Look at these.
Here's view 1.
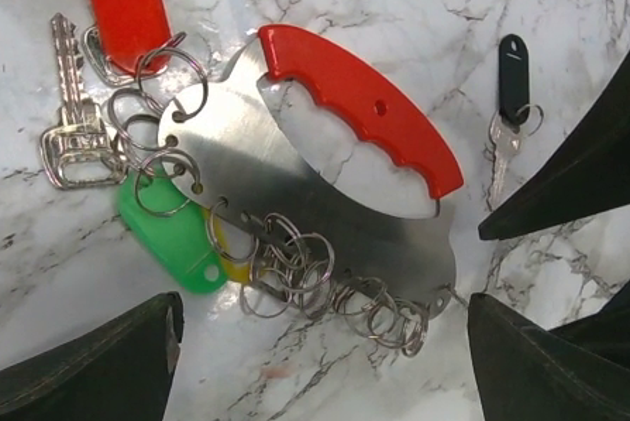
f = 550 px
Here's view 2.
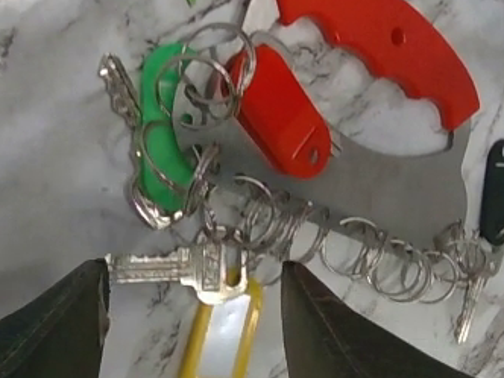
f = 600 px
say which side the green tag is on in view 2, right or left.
left

